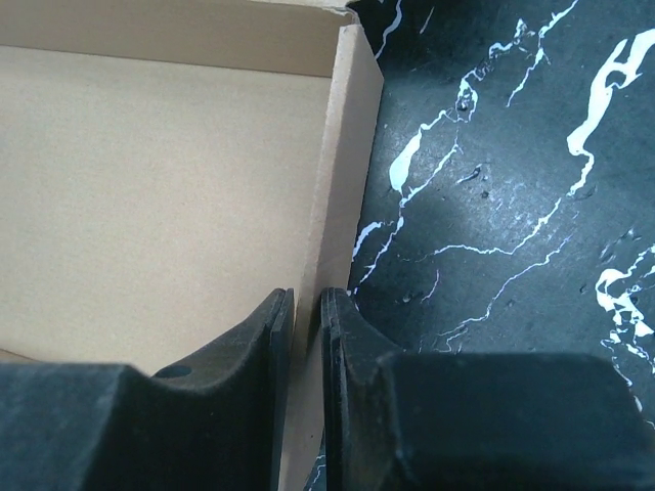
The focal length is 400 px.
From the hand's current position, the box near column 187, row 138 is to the left.
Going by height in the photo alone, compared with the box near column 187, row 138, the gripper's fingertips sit lower.
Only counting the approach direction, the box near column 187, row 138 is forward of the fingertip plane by 8.9 centimetres.
